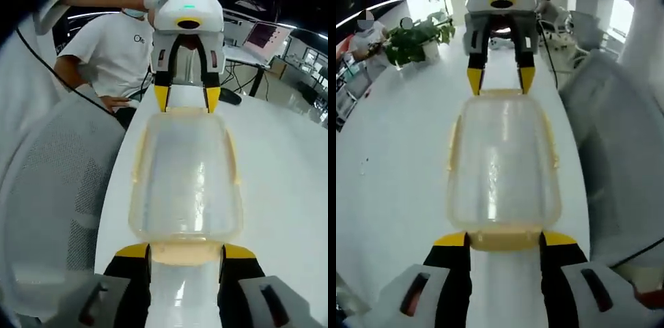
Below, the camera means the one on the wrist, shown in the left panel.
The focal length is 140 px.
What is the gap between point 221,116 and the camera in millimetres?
379

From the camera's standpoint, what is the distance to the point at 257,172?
27.4cm

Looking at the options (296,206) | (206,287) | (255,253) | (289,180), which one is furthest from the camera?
(289,180)

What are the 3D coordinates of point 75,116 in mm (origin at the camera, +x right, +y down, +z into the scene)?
(-183, -97, 240)

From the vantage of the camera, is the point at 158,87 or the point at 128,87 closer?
the point at 158,87

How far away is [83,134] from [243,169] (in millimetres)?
348

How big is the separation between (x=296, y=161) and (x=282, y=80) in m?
4.116

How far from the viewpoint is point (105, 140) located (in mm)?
314

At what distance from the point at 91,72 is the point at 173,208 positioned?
2.594 ft

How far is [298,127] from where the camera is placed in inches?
14.68

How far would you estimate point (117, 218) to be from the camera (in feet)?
0.779

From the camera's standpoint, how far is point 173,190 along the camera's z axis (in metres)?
0.191

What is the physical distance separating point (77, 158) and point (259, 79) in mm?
846

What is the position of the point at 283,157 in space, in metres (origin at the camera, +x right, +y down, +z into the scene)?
(0.322, -0.025, 0.294)

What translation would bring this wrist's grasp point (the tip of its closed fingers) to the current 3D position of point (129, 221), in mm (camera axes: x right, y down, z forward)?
(-86, 28, 96)

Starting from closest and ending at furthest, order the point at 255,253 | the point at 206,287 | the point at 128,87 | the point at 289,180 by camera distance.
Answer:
1. the point at 206,287
2. the point at 255,253
3. the point at 289,180
4. the point at 128,87

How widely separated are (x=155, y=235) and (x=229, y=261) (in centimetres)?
11.2

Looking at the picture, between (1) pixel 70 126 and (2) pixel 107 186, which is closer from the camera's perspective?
(1) pixel 70 126

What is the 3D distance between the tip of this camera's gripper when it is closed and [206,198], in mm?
71

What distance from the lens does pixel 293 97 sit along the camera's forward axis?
6.681ft

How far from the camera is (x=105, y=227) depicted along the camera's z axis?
0.228m

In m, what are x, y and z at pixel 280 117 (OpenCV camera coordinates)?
(0.437, -0.194, 0.398)

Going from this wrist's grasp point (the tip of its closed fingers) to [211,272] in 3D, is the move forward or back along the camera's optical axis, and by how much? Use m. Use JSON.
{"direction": "forward", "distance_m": 0.054}

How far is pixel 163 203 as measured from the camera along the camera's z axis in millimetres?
182

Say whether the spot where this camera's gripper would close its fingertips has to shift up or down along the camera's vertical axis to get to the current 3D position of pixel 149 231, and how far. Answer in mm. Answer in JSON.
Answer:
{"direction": "down", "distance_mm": 21}

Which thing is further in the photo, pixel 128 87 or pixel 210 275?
pixel 128 87

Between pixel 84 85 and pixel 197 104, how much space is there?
32.4 cm
